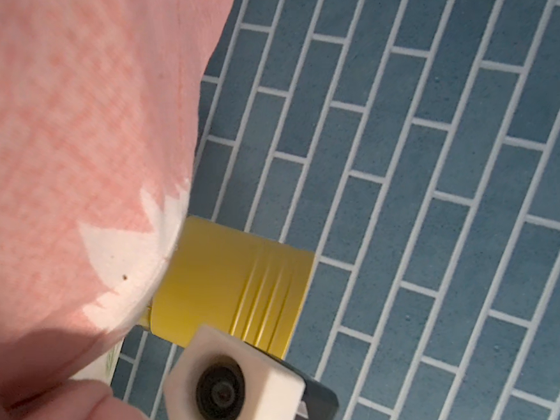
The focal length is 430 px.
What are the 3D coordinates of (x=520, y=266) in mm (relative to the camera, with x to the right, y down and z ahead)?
(219, 55, 506)

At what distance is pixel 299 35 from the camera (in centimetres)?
52.7

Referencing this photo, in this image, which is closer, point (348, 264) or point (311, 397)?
point (311, 397)

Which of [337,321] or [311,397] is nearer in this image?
[311,397]

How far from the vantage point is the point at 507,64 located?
20.57 inches

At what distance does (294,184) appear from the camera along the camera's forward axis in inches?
20.22

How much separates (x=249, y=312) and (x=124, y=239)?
26.0 cm

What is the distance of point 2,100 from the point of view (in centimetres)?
4.7

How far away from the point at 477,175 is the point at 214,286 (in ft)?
1.003

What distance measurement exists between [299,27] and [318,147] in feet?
0.422

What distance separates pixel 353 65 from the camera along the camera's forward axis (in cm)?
52.5

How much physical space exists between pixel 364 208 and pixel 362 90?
0.118 m

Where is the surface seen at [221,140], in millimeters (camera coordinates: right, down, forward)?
(-70, -77, 517)

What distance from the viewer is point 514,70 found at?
52.2cm

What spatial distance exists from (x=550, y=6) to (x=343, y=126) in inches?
7.88

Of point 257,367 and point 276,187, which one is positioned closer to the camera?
point 257,367

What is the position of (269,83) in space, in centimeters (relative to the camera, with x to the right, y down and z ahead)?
(-1.7, -13.3, 52.3)

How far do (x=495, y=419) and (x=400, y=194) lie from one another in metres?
0.227

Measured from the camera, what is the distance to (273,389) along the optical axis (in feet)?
0.365

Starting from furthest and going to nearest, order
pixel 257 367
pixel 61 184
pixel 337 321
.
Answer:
pixel 337 321 → pixel 257 367 → pixel 61 184

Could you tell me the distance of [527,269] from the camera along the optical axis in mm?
506

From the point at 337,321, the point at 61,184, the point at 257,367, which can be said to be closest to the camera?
the point at 61,184

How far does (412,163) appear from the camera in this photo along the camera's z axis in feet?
1.688
